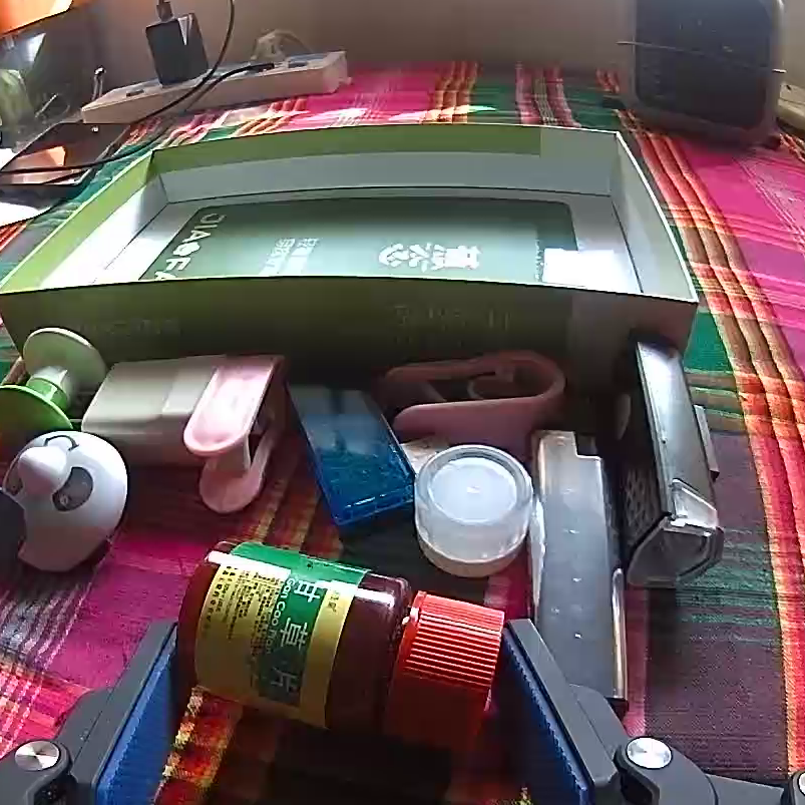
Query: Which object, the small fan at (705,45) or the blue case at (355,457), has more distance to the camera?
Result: The small fan
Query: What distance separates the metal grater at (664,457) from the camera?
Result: 0.122m
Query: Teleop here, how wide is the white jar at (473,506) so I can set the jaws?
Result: 0.026m
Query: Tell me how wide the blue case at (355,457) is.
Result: 0.022m
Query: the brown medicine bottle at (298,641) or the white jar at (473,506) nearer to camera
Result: The brown medicine bottle
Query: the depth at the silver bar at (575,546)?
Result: 0.133m
